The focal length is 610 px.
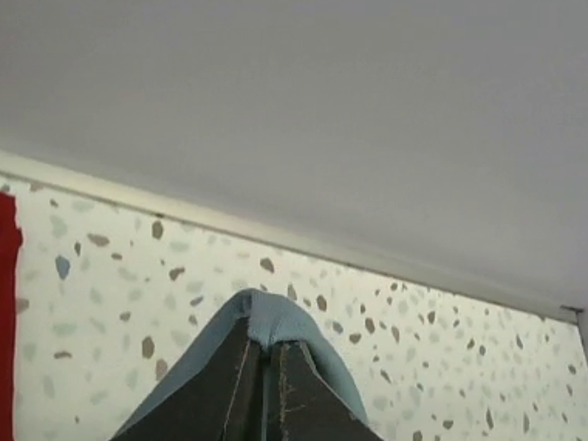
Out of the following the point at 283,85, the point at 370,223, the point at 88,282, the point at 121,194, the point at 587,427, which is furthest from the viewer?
the point at 587,427

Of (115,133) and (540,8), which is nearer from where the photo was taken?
(540,8)

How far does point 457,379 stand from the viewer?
2.480ft

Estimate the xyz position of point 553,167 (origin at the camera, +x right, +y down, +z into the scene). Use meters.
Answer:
(0.269, -0.055, 0.622)

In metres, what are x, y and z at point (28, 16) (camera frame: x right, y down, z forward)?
(-0.187, -0.144, 0.427)

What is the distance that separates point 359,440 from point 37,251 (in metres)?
0.503

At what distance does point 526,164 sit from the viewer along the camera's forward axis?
614 mm

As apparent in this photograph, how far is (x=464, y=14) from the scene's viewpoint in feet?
1.438

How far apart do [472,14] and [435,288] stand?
1.455 feet

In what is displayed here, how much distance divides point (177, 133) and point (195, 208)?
111mm

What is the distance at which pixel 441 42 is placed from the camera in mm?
462

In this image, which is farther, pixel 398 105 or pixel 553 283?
pixel 553 283

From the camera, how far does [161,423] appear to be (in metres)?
0.084

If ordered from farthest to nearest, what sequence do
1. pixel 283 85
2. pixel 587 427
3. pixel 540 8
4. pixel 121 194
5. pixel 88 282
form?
pixel 587 427 → pixel 121 194 → pixel 88 282 → pixel 283 85 → pixel 540 8

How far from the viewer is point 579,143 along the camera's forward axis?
0.584m

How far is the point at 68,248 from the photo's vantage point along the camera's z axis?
1.774ft

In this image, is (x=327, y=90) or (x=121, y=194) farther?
(x=121, y=194)

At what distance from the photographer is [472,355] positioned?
0.793 meters

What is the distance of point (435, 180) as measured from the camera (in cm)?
63.5

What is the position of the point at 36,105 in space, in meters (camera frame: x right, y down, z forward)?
(-0.218, -0.097, 0.511)

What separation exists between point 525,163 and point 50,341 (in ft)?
1.569

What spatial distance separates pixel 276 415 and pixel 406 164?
1.766 feet

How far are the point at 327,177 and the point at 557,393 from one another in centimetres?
52.0
